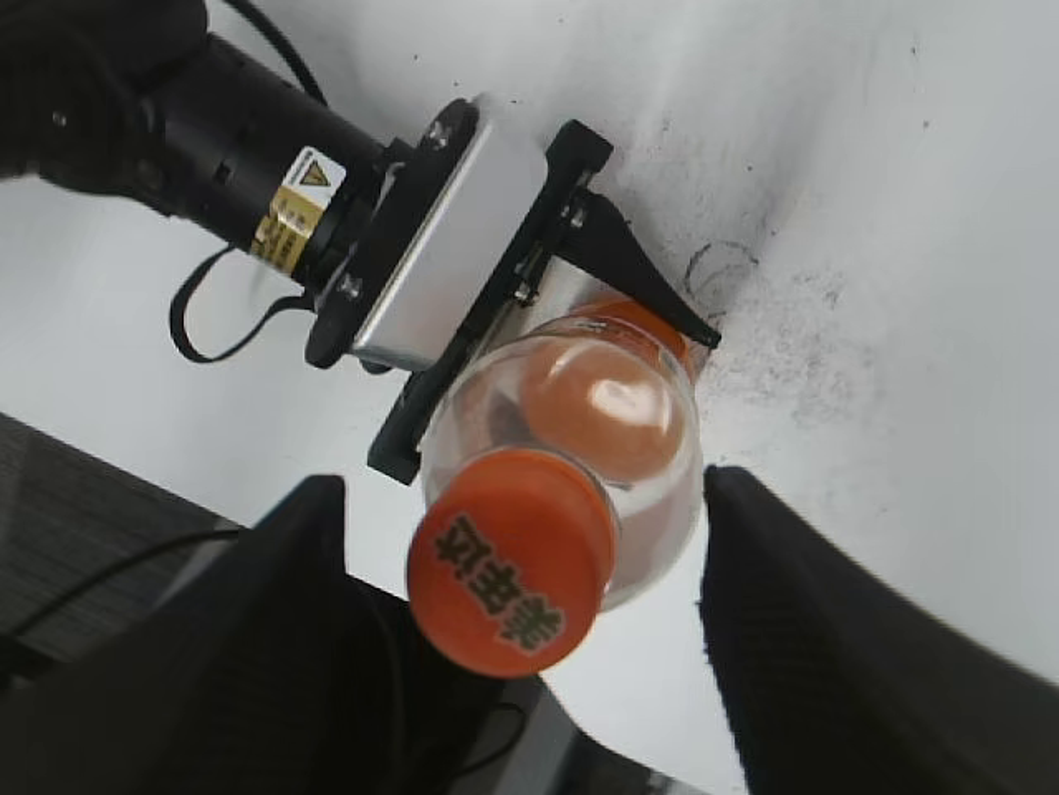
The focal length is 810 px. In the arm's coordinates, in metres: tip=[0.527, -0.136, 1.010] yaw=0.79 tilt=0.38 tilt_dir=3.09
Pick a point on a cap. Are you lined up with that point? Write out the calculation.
Cap: pixel (513, 550)
Going straight down, the gripper lands at: (525, 536)
Offset right in the image ≈ 0.002 m
Offset up in the image ≈ 0.002 m
Image right, in the arm's axes = (cos(yaw), sin(yaw)) = (cos(0.79), sin(0.79)) = (0.704, 0.710)
Image up, in the arm's axes = (-sin(yaw), cos(yaw)) = (-0.710, 0.704)
Move = offset right · image right + offset up · image up = 0.002 · (0.704, 0.710) + 0.002 · (-0.710, 0.704) = (0.000, 0.003) m
New position = tip + move = (0.527, -0.136) + (0.000, 0.003) = (0.527, -0.133) m
Length of the move = √(0.000² + 0.003²) = 0.003 m
Lined up (within 0.02 m)? 0.003 < 0.02, so yes
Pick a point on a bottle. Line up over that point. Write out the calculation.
Bottle: pixel (565, 456)
Going straight down, the gripper lands at: (525, 536)
Offset right in the image ≈ 0.006 m
Offset up in the image ≈ 0.011 m
Image right, in the arm's axes = (cos(yaw), sin(yaw)) = (cos(0.79), sin(0.79)) = (0.704, 0.710)
Image up, in the arm's axes = (-sin(yaw), cos(yaw)) = (-0.710, 0.704)
Move = offset right · image right + offset up · image up = 0.006 · (0.704, 0.710) + 0.011 · (-0.710, 0.704) = (-0.004, 0.012) m
New position = tip + move = (0.527, -0.136) + (-0.004, 0.012) = (0.523, -0.124) m
Length of the move = √((-0.004)² + 0.012²) = 0.013 m
Lined up before moving (within 0.02 m)? 0.013 < 0.02, so yes
